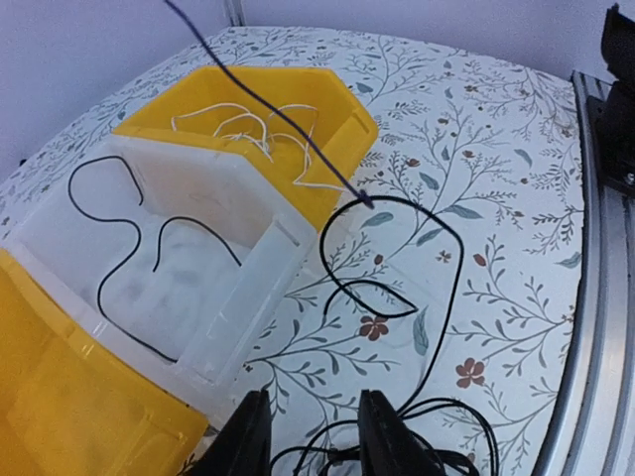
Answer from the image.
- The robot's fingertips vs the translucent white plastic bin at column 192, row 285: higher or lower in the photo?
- The robot's fingertips are lower in the photo.
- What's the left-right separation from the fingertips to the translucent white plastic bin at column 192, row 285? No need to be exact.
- Looks like 3 inches to the left.
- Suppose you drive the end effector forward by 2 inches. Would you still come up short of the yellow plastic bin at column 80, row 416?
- no
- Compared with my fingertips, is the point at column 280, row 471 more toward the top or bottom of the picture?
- The point at column 280, row 471 is nearer the bottom of the picture than the fingertips.
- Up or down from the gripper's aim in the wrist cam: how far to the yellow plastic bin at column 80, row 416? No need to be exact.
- About 4 inches down.
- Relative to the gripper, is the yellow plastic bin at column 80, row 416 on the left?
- yes
